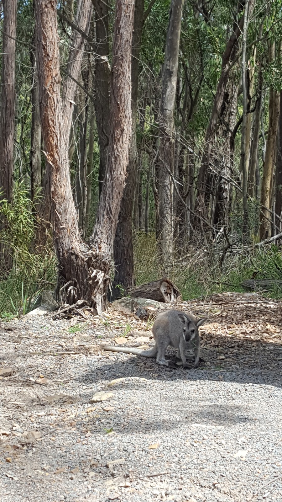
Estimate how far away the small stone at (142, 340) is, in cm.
752.3
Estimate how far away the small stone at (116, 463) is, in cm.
376.4
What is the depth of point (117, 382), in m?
5.711
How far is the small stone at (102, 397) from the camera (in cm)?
518.8
